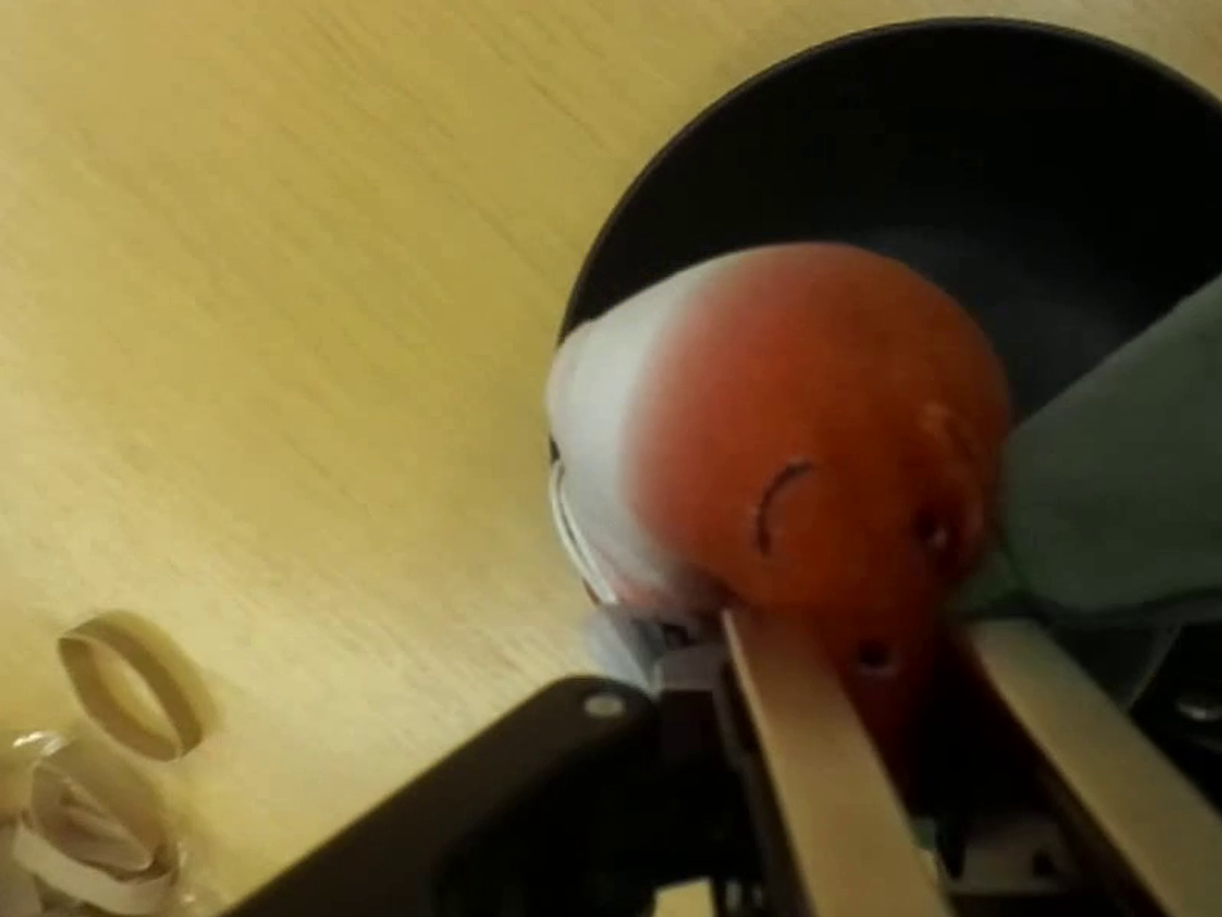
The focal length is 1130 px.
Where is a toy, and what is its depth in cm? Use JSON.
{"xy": [830, 406], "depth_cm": 12.8}
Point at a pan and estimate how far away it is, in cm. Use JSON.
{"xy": [1013, 160], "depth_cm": 27.5}
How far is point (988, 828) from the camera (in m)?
0.12
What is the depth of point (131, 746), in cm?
37.1
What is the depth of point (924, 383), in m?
0.13
